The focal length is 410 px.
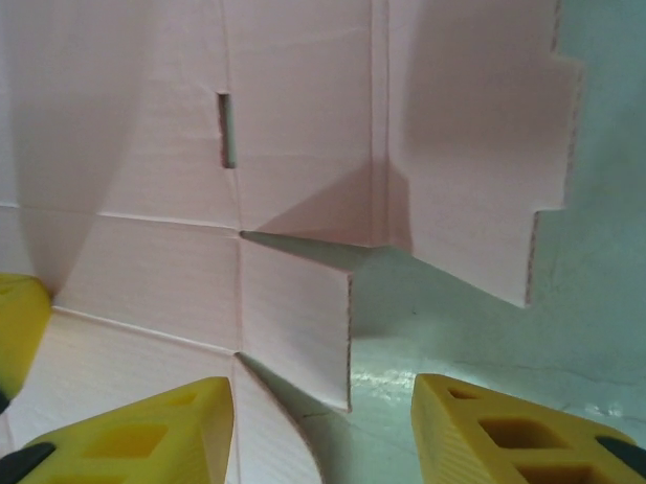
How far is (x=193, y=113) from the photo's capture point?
0.118 meters

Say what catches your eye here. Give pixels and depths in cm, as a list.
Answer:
- card (298, 128): 10.6 cm

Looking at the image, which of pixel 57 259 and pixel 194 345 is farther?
pixel 57 259

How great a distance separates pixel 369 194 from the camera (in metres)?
0.102

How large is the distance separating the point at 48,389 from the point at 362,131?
0.595ft

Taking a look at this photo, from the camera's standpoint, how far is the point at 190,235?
0.128 m

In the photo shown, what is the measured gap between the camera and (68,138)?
0.141m

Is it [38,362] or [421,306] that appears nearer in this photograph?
[421,306]

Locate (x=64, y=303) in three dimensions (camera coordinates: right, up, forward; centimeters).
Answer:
(-10.4, -2.5, 16.2)

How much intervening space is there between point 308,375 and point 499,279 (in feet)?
0.194

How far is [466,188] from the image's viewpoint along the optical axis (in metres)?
0.086

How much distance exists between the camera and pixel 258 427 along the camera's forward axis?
0.132 meters

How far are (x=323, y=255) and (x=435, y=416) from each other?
0.162 feet

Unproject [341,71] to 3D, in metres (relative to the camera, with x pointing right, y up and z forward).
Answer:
(0.004, 0.041, 0.099)

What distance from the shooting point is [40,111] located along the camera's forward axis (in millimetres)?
144

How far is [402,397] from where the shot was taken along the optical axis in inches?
4.35
